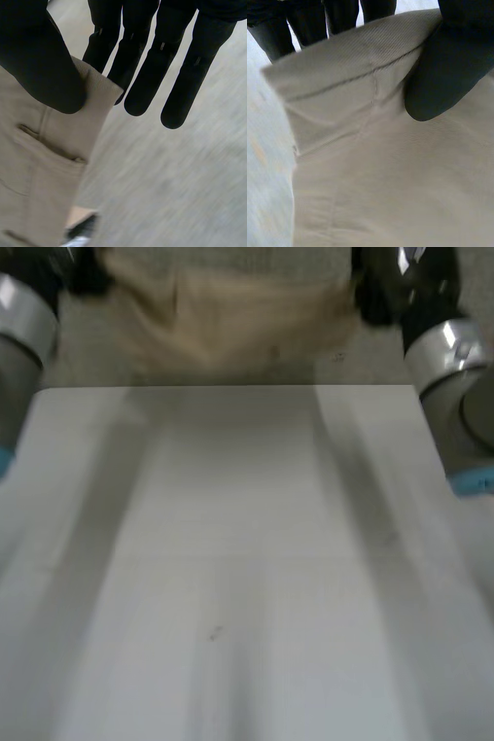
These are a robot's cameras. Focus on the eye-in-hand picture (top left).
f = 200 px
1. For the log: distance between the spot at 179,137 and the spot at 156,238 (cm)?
About 23.5 centimetres.
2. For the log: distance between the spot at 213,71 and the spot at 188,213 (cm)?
About 33.9 centimetres.
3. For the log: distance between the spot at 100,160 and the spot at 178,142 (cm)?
About 19.0 centimetres.
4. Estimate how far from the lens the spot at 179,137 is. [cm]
49.2 centimetres.
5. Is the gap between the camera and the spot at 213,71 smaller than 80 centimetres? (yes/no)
yes
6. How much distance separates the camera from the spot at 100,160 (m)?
Close to 0.480 metres.
